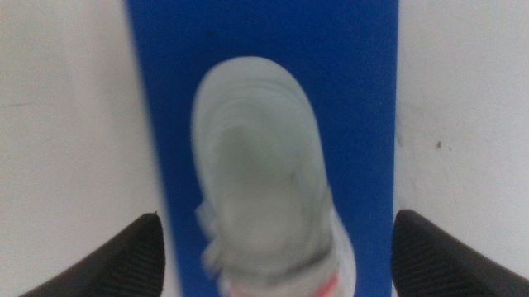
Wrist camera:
In this image, how far are the gripper's fingertips from the shoe located at [278, 254]? (in centimeters)
4.0
